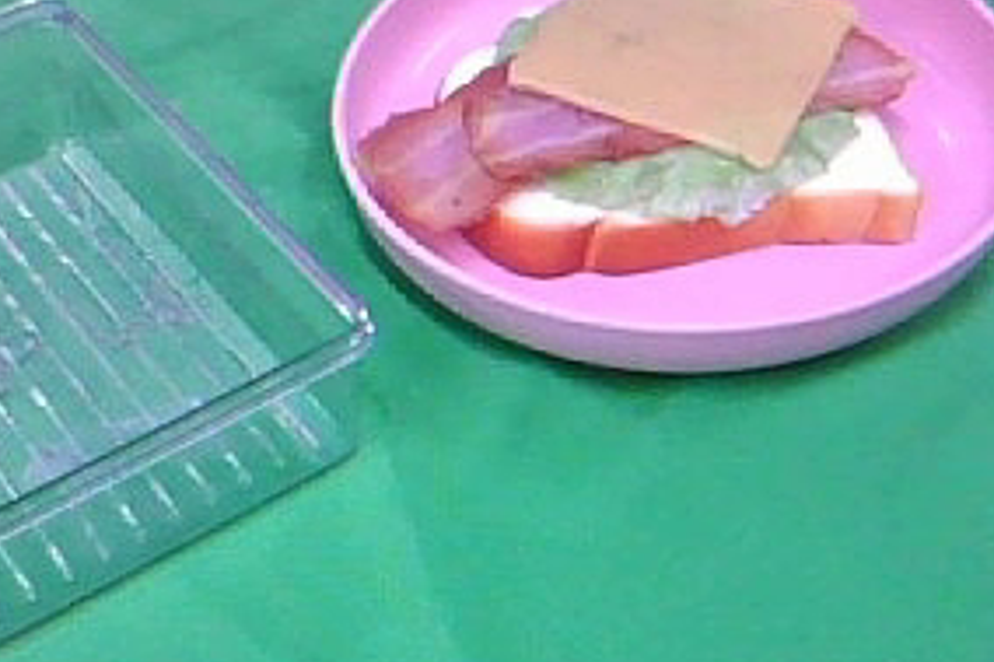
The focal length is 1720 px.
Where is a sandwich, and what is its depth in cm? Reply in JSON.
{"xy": [677, 117], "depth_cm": 50.8}
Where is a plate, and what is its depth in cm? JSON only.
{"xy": [778, 302], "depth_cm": 50.0}
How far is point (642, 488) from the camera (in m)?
0.464
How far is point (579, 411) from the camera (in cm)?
48.3
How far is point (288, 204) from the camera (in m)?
0.549
